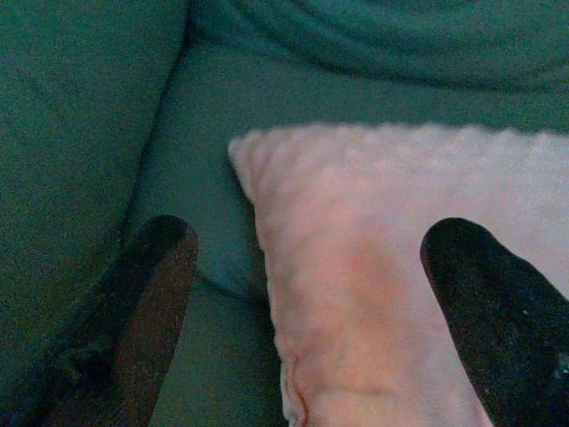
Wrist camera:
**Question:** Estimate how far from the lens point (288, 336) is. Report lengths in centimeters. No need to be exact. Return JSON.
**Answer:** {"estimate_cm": 18}

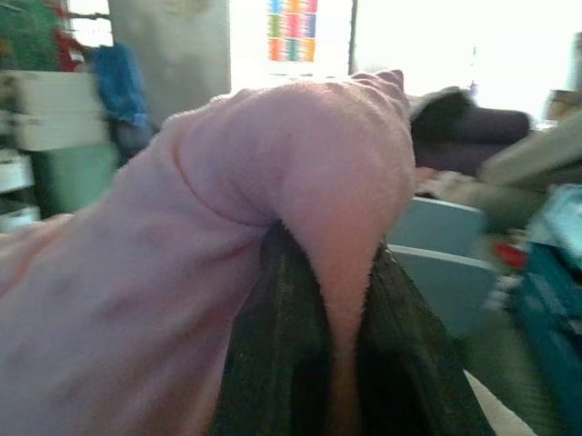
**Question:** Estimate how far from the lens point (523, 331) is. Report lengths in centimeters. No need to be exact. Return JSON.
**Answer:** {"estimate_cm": 78}

